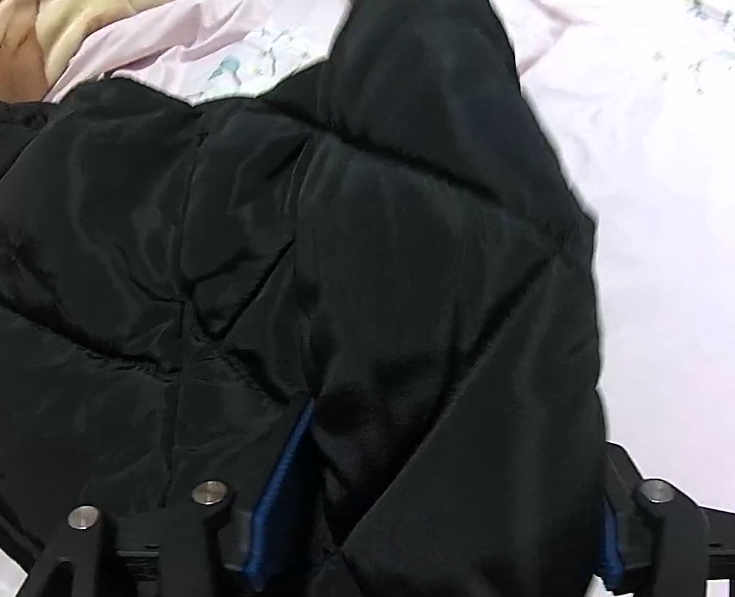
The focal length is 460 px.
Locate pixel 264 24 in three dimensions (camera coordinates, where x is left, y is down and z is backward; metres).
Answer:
(0.143, -0.345, -0.498)

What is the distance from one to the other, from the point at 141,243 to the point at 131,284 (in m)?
0.020

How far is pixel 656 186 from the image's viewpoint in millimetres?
252

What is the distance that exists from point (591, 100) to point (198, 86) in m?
0.382

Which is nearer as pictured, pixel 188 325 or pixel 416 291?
pixel 416 291

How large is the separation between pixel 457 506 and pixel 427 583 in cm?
1.6

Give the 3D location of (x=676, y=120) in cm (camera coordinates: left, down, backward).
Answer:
(-24.6, -14.6, -28.7)

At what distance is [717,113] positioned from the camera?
11.31 inches

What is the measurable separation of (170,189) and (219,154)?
0.037 metres

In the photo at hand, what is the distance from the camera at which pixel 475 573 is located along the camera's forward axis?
0.067 m

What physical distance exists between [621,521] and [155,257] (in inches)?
7.69

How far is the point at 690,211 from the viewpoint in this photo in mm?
236

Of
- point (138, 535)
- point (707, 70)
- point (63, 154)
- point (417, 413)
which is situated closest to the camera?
point (138, 535)

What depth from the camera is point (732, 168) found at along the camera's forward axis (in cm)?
25.1

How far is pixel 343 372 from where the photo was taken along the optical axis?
0.340 feet

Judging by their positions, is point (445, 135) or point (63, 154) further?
point (63, 154)

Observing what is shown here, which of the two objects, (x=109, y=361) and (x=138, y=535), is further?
(x=109, y=361)

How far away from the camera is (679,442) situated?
16.8cm

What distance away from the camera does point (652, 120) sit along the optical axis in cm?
29.1

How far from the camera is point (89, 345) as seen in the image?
0.609 ft

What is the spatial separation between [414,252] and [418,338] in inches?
0.84

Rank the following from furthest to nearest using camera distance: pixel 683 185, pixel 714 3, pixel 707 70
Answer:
pixel 714 3 > pixel 707 70 > pixel 683 185

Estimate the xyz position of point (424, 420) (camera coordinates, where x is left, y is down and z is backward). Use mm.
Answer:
(-12, 27, -97)
